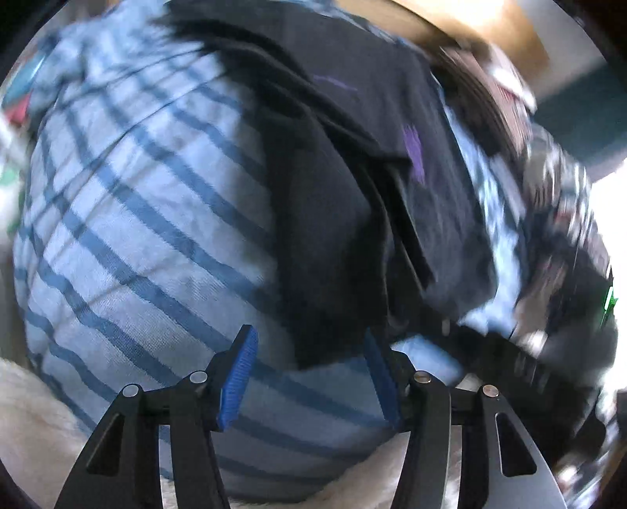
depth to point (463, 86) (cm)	34.8
